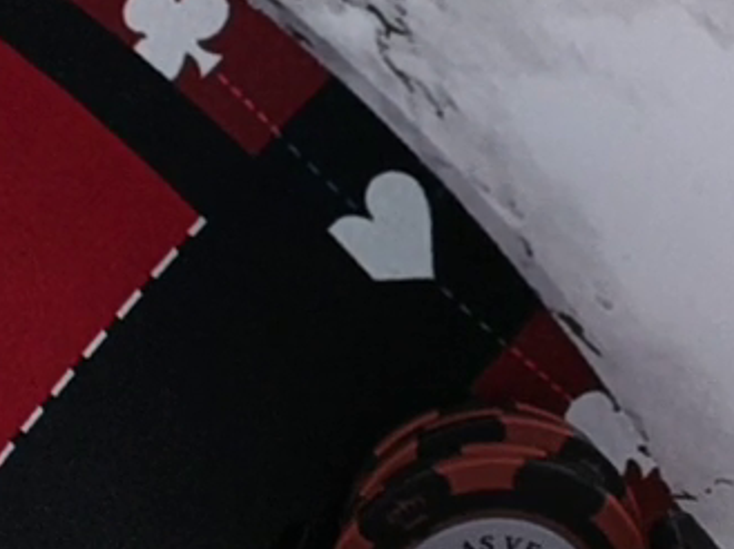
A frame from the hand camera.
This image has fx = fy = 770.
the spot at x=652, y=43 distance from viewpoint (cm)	10.4
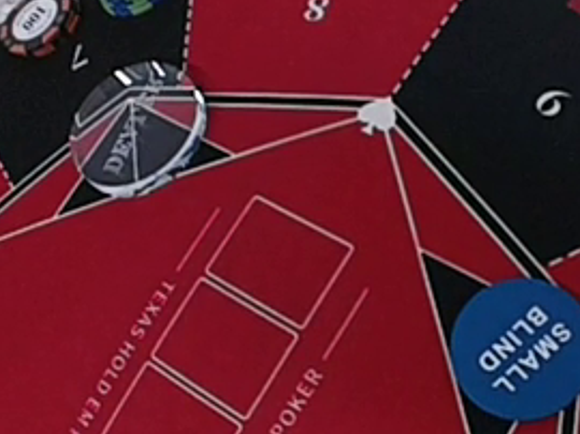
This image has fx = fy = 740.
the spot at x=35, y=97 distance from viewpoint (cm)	34.2
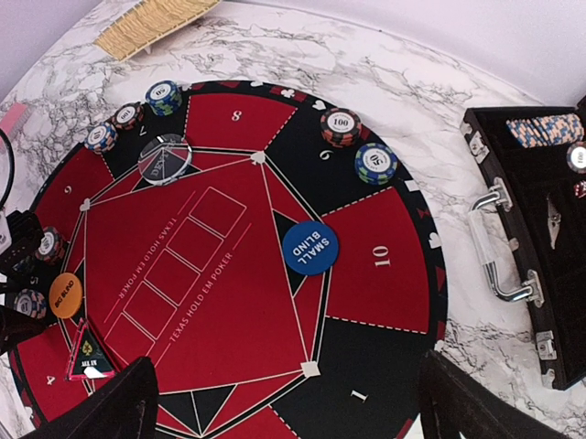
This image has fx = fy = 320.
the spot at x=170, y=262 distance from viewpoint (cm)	27.6
